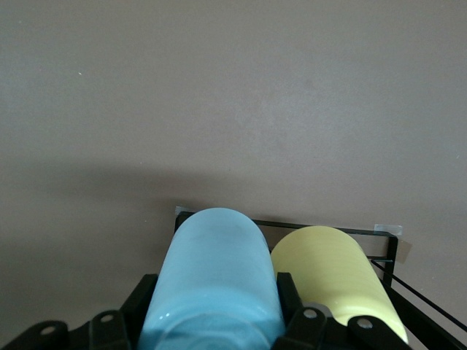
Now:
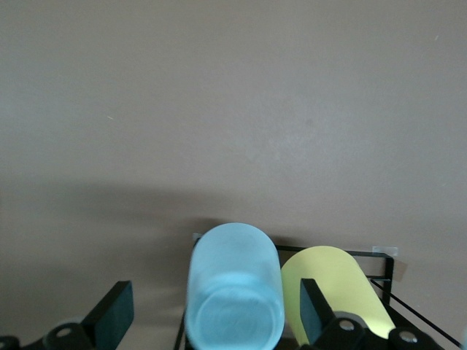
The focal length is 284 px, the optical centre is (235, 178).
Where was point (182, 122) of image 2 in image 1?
[163, 81]
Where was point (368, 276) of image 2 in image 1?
[368, 257]
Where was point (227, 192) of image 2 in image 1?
[214, 161]
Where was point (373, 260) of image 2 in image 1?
[375, 239]
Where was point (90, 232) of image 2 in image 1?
[63, 203]
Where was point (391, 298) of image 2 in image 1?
[393, 280]
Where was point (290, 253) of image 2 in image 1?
[283, 230]
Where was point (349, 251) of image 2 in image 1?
[348, 230]
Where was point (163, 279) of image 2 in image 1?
[143, 256]
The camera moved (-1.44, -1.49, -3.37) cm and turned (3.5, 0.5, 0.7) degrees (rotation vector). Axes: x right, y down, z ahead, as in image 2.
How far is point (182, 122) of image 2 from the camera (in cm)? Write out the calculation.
In image 1: (163, 81)
Lens distortion: small
With the camera's turn undone = (163, 81) rotated by (-3.5, -0.5, -0.7) degrees = (161, 101)
Parallax in x = 161 - 182 = -21 px
Pixels from centre = 161 - 235 = -74 px
Depth = (focal length · move right - pixels from centre · move ahead) / parallax = (284 · (-1.44) - (-74) · (-3.37)) / (-21) = (-408.96 - 249.38) / (-21) = -658.34 / (-21) = 31.3 cm
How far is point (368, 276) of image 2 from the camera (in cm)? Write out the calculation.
In image 1: (368, 257)
Lens distortion: small
With the camera's turn undone = (368, 257) rotated by (-3.5, -0.5, -0.7) degrees = (369, 274)
Parallax in y = 274 - 276 = -2 px, too small to triangulate
Depth by eye ≈ 33.2 cm
